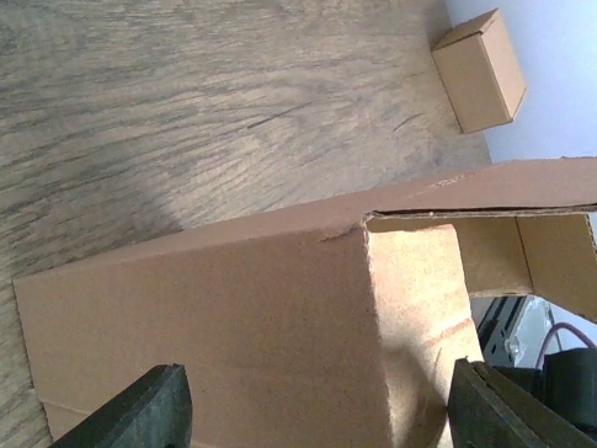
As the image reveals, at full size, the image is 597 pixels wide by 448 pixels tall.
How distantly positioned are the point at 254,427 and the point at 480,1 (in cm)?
68.4

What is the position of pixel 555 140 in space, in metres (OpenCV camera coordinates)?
(0.359, -0.116, 0.654)

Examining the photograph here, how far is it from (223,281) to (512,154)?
0.680 meters

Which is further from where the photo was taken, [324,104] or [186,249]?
[324,104]

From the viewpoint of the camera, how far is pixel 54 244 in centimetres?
22.2

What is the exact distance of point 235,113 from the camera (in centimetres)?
31.5

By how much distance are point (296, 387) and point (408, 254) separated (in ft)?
0.121

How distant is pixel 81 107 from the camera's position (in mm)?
240

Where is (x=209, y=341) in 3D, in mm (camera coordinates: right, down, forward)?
(-22, 29, 121)

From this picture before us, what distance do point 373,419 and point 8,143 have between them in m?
0.200

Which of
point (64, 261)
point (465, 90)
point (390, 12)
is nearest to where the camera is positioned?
point (64, 261)

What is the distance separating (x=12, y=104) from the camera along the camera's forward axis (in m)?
0.217

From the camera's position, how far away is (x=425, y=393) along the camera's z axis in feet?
0.314

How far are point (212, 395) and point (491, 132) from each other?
2.220 feet

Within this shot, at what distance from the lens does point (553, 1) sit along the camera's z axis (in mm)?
589

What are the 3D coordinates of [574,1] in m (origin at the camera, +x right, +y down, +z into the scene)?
(0.343, -0.277, 0.576)

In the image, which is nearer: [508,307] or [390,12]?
[390,12]

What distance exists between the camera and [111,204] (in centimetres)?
24.5

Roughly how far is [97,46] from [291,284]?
210 mm

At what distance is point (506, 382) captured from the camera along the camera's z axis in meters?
0.080

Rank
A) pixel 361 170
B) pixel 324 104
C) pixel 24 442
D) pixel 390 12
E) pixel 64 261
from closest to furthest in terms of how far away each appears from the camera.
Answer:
pixel 24 442 < pixel 64 261 < pixel 324 104 < pixel 361 170 < pixel 390 12

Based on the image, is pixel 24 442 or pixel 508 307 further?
pixel 508 307

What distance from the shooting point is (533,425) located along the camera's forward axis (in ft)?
0.215
